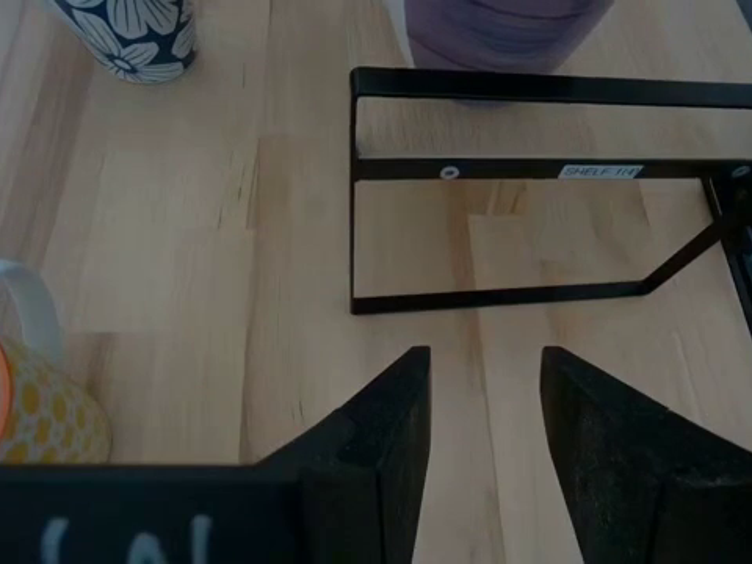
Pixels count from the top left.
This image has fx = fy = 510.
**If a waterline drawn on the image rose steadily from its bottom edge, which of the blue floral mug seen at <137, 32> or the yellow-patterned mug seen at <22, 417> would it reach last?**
the blue floral mug

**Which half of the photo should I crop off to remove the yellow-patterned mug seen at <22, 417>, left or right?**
left

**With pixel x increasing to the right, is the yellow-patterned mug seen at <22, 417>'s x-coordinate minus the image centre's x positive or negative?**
negative

